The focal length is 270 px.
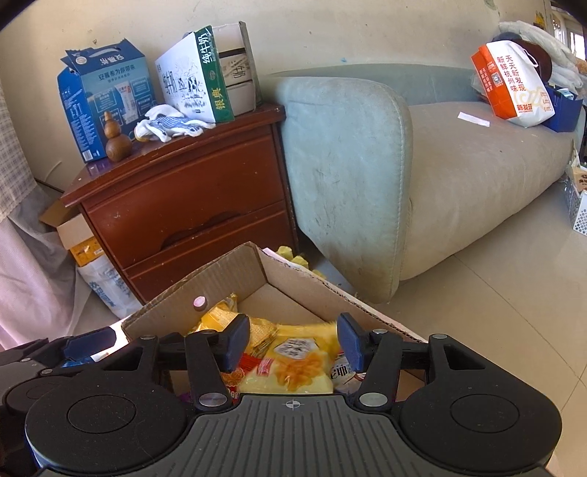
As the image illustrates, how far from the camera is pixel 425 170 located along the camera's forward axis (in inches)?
17.49

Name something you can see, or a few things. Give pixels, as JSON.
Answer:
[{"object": "yellow waffle packet", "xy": [294, 361]}]

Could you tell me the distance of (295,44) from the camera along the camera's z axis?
74.7cm

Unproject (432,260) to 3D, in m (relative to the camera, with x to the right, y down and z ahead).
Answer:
(0.286, 0.014, 0.519)

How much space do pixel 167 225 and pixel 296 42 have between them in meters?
0.754

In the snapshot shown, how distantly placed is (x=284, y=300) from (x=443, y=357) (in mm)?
278

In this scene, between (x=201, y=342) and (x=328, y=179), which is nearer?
(x=201, y=342)

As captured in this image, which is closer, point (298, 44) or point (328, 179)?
point (328, 179)

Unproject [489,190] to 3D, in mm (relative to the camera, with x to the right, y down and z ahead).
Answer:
(438, -142, 489)

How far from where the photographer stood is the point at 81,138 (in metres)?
0.498

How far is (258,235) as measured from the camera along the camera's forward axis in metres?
0.661

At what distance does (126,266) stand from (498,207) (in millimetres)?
898

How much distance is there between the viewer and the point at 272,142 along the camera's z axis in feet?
1.795

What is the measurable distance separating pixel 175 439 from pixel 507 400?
0.252ft

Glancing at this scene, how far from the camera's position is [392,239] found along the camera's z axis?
0.402m

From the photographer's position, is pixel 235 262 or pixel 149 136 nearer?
pixel 235 262

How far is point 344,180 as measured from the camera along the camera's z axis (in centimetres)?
41.4

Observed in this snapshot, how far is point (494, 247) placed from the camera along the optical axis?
76.1 cm
